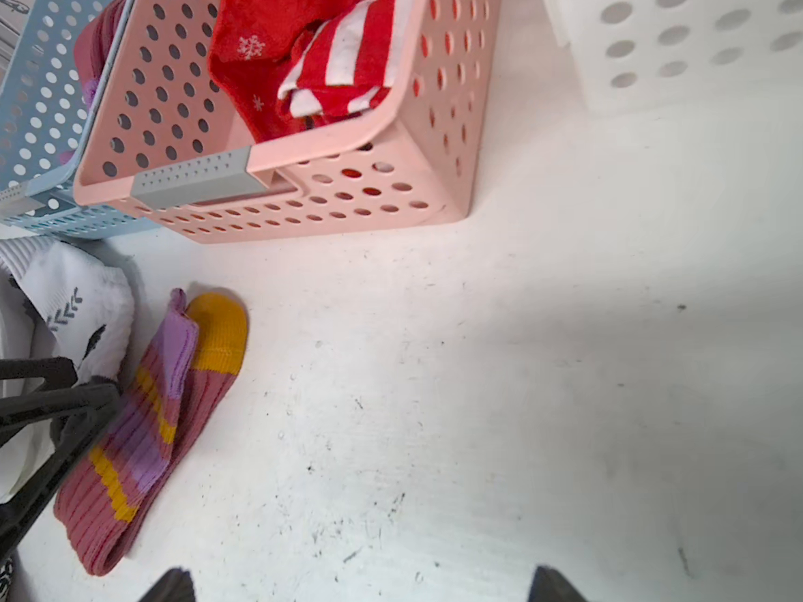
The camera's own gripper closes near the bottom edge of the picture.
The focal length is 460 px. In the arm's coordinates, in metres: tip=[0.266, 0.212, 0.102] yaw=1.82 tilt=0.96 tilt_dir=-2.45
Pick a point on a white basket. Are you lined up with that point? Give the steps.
White basket: at (684, 11)
Going straight down, the gripper lands at: (492, 563)
Error right in the picture ≈ 0.088 m
Error up in the picture ≈ 0.146 m
Picture right, in the arm's axes = (cos(yaw), sin(yaw)) = (cos(1.82), sin(1.82)) = (-0.247, 0.969)
Picture up, in the arm's axes = (-sin(yaw), cos(yaw)) = (-0.969, -0.247)
Move = error right × picture right + error up × picture up = 0.088 × (-0.247, 0.969) + 0.146 × (-0.969, -0.247) = (-0.163, 0.049) m
New position = tip + move = (0.266, 0.212) + (-0.163, 0.049) = (0.103, 0.261) m
Length of the move = √((-0.163)² + 0.049²) = 0.170 m
Lined up (within 0.02 m)? 0.170 ≥ 0.02, so no
